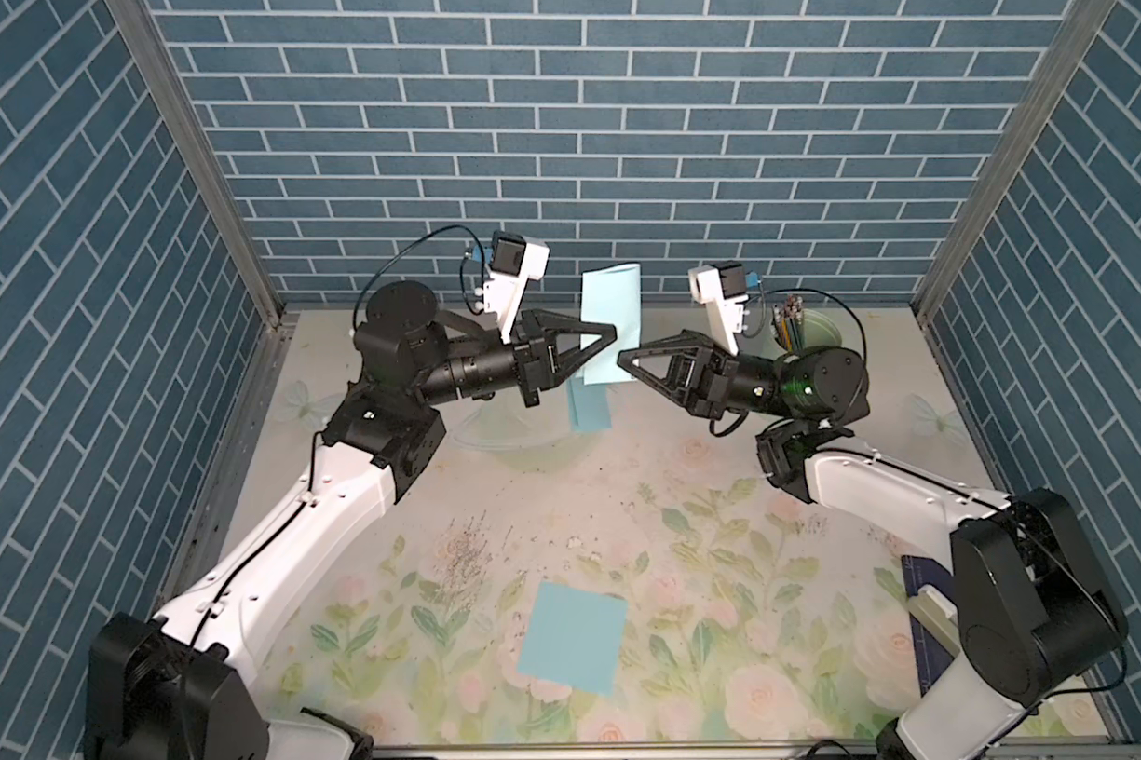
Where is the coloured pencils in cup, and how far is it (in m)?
(786, 318), 0.981 m
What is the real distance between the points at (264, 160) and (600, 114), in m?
0.513
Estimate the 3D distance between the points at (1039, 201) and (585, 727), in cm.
94.4
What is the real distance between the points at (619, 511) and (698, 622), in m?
0.185
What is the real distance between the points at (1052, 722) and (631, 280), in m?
0.733
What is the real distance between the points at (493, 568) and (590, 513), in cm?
15.6
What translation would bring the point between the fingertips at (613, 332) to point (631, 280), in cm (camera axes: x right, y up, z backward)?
1.7, 4.8, 1.1
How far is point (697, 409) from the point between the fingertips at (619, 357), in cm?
9.0
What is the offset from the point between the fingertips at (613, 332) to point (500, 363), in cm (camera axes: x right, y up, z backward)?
-10.2, -2.9, 4.1
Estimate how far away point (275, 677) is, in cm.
83.6
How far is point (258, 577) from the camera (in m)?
0.455
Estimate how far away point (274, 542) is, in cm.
47.4
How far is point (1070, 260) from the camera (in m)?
0.915
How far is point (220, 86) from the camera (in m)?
0.948
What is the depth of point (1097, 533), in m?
0.870
